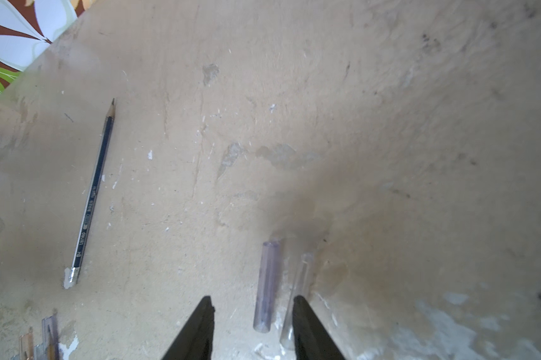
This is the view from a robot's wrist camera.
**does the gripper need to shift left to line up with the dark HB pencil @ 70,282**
yes

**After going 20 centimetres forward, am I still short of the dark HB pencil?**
no

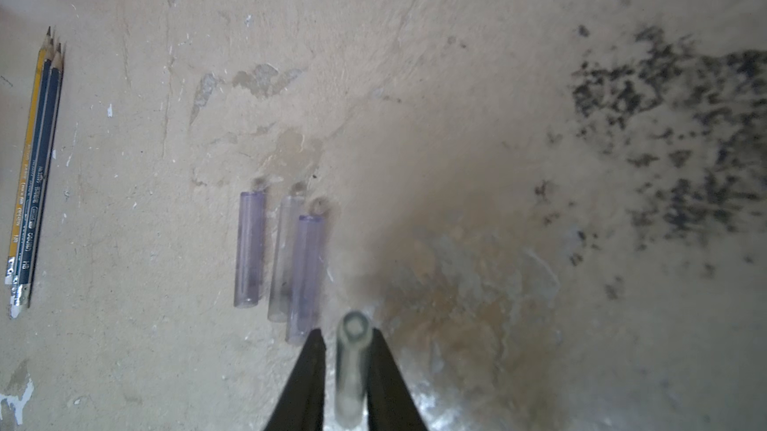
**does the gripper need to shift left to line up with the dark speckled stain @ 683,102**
no

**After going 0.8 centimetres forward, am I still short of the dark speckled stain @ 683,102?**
yes

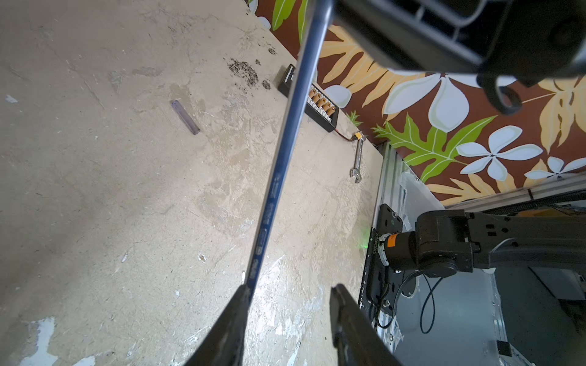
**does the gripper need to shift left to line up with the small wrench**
no

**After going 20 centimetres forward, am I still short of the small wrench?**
yes

